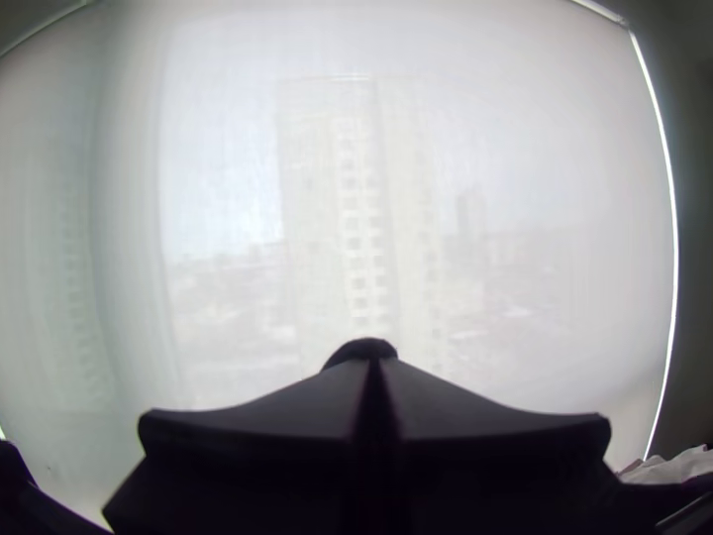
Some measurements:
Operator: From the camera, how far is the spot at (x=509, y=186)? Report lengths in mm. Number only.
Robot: 586
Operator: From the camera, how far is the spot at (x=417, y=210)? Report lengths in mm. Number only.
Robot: 563
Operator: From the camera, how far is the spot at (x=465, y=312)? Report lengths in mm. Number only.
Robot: 586
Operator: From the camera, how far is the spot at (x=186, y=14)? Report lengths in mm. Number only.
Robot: 480
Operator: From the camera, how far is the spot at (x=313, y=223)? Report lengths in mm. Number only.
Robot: 541
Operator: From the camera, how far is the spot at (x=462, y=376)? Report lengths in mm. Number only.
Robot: 588
